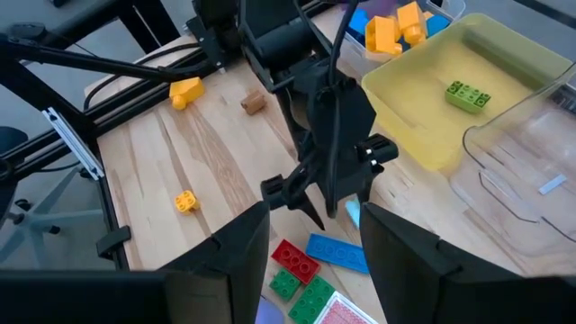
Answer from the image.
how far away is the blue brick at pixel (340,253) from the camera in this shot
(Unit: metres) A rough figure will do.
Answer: 0.41 m from the camera.
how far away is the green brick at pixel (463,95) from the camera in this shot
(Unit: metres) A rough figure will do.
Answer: 0.48 m from the camera.
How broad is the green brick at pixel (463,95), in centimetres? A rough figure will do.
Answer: Best guess: 4 cm.
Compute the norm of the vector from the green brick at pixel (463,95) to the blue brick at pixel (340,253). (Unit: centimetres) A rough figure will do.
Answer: Estimated: 33 cm.
